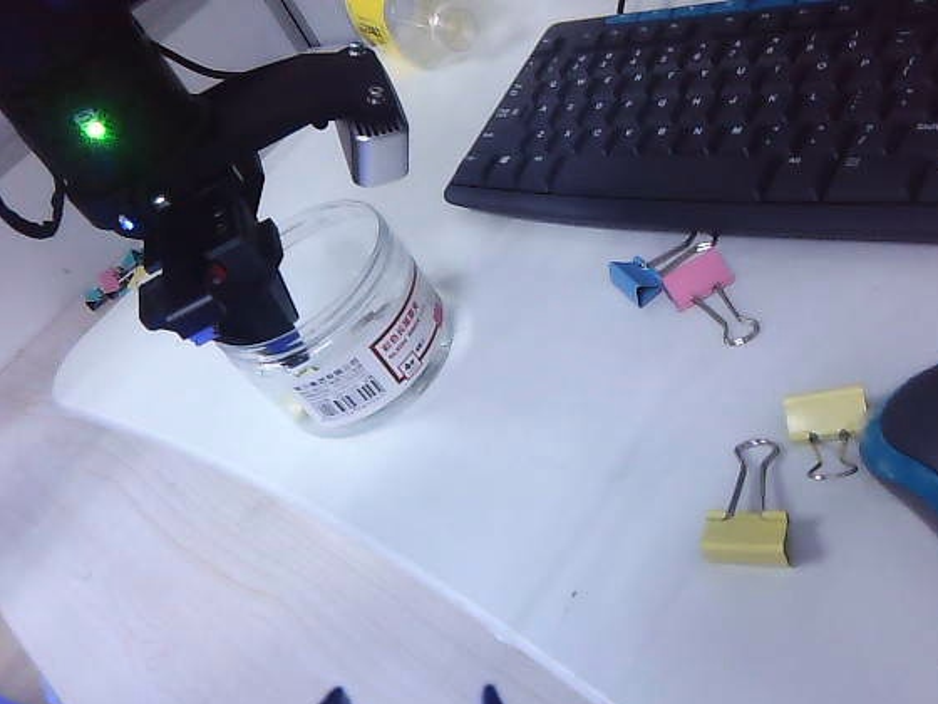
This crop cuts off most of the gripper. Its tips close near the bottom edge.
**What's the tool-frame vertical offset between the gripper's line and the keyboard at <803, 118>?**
Up by 1.3 centimeters

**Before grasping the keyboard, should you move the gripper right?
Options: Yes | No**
Yes

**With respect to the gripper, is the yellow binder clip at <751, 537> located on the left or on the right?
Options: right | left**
right

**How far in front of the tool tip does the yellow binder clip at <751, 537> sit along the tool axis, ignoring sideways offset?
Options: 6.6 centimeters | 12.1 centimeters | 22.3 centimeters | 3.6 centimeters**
12.1 centimeters

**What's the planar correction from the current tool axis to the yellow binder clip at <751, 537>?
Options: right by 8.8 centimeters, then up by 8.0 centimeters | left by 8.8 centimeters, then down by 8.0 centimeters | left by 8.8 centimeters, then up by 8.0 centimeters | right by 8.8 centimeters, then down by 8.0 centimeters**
right by 8.8 centimeters, then down by 8.0 centimeters

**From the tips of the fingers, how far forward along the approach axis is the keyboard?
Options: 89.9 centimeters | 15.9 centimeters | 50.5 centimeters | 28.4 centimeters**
28.4 centimeters

